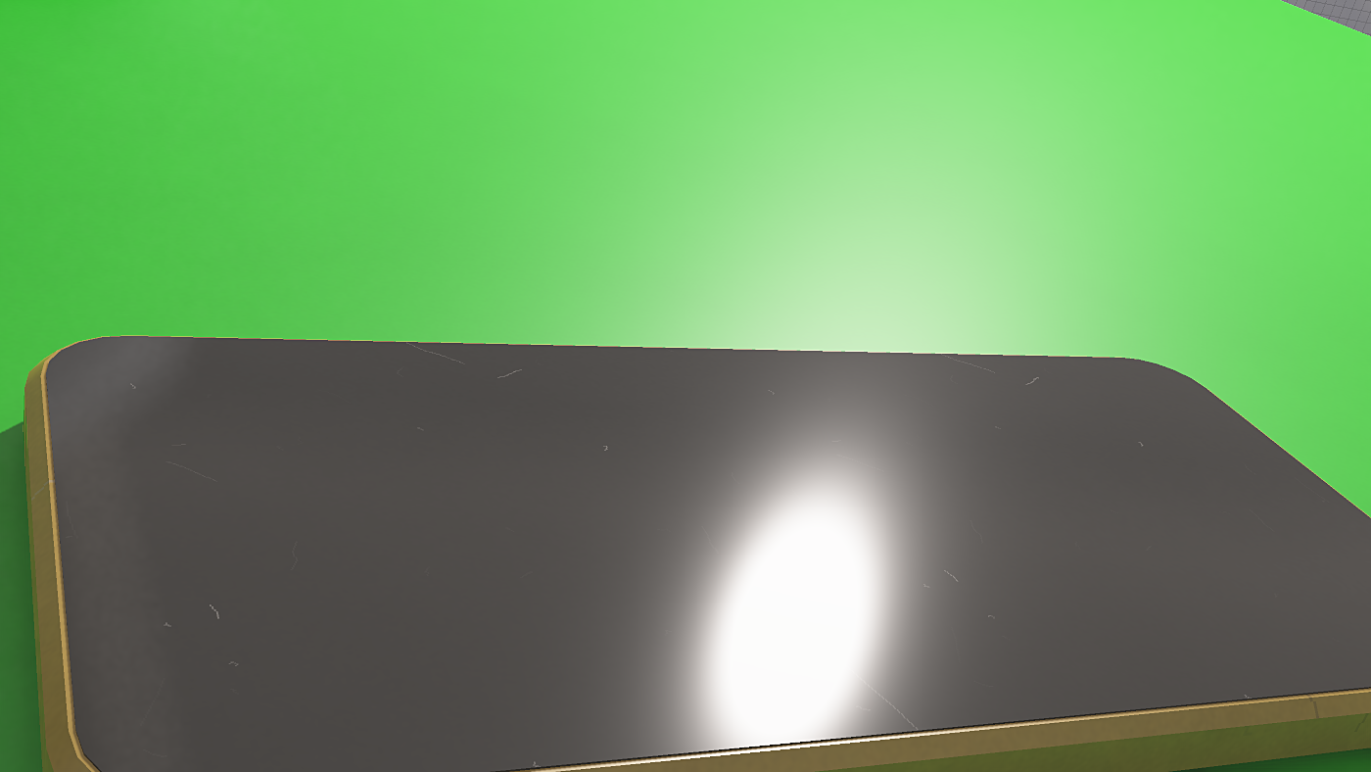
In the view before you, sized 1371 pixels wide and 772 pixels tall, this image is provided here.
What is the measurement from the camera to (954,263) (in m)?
0.276

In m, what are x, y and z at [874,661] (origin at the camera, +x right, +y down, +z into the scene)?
(0.018, 0.026, 0.150)

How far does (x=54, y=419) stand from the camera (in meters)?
0.156

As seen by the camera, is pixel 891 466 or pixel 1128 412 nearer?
pixel 891 466

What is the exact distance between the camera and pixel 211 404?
16.5 centimetres

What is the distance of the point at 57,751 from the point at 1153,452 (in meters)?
0.139

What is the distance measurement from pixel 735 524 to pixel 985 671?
0.030 meters

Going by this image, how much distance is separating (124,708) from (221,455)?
0.128ft

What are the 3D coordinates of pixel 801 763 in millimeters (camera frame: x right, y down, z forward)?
(10, 32, 136)

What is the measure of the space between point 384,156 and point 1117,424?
12.7 cm

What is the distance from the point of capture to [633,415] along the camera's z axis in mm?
183

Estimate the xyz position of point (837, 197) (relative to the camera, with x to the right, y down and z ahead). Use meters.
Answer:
(0.028, -0.035, 0.294)

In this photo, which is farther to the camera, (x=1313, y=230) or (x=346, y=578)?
(x=1313, y=230)

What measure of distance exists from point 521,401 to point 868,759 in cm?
6.2

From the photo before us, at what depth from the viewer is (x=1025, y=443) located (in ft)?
0.653

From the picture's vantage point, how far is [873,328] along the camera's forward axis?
24.2 centimetres

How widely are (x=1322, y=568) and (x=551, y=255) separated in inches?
4.62

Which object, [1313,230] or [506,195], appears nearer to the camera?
[506,195]

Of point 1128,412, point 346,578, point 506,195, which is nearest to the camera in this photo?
point 346,578

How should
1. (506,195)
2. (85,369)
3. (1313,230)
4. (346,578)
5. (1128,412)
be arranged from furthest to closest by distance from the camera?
1. (1313,230)
2. (506,195)
3. (1128,412)
4. (85,369)
5. (346,578)

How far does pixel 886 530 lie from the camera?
0.564ft

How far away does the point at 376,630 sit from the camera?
0.138 meters

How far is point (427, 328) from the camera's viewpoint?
21.0 centimetres
